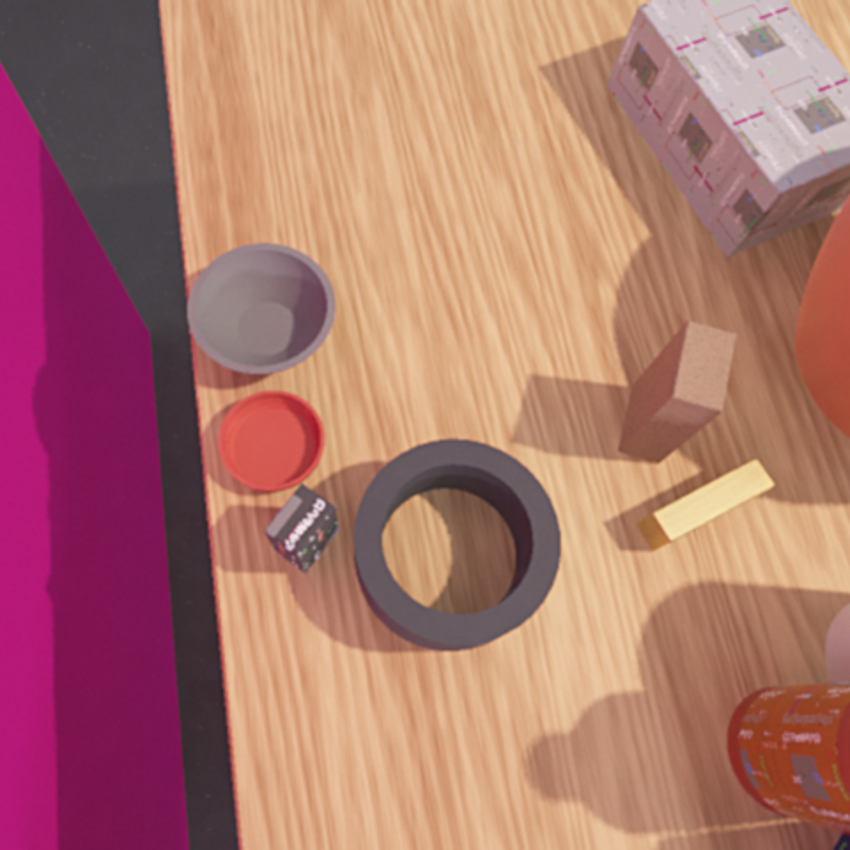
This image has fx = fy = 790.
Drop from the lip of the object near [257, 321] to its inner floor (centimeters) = 3
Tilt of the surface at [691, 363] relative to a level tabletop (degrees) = 0
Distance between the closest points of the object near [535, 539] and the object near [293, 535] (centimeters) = 1
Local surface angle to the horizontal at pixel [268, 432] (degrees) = 0
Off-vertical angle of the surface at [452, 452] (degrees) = 90
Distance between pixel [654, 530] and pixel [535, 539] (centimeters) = 8
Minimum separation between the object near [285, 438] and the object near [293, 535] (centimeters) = 1
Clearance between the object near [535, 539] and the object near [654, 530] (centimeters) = 6
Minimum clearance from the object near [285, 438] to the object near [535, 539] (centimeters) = 3
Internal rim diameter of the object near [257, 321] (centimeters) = 8
